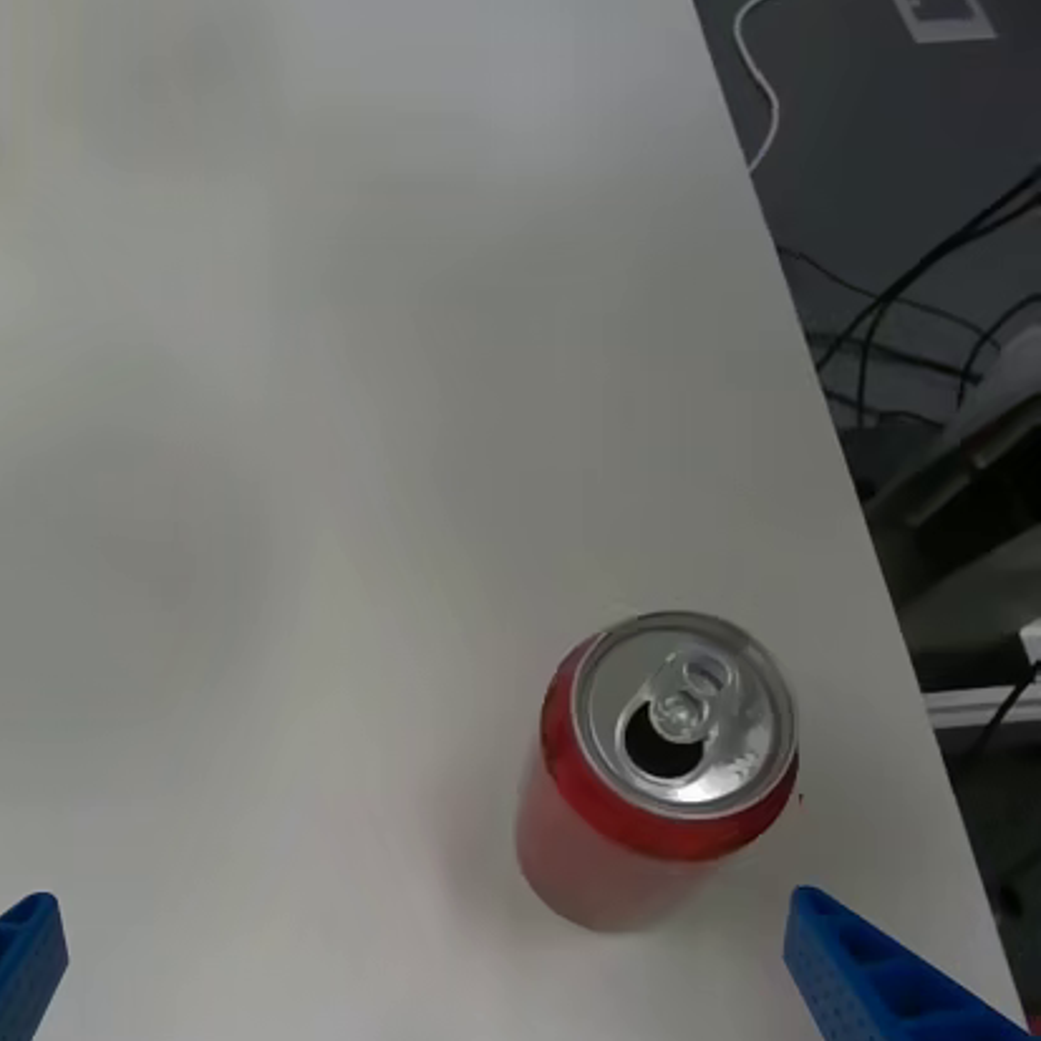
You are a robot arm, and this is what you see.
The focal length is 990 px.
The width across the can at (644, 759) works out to six centimetres.
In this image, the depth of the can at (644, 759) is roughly twenty-four centimetres.
